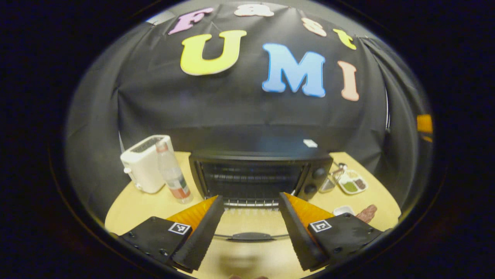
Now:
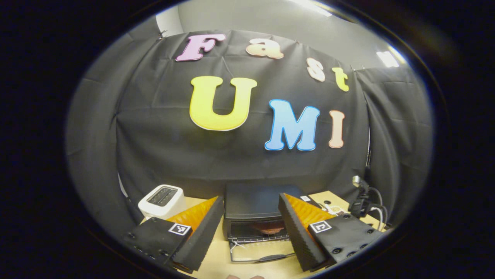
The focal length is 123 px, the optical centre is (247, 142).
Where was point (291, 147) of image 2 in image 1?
[294, 90]
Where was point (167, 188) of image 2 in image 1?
[156, 138]
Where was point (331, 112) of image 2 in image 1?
[339, 62]
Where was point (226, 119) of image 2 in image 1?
[216, 62]
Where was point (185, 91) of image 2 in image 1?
[176, 52]
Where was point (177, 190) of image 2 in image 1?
[164, 137]
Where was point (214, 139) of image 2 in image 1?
[206, 85]
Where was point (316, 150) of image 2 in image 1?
[326, 98]
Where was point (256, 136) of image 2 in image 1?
[252, 79]
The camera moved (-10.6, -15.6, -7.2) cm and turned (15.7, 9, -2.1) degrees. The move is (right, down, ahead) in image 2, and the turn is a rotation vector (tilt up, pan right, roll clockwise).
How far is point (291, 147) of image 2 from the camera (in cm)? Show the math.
Match in image 1: (294, 90)
Lens distortion: too large to triangulate
Depth ≈ 69.5 cm
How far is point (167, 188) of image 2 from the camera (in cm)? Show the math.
Match in image 1: (156, 138)
Lens distortion: too large to triangulate
Depth ≈ 44.0 cm
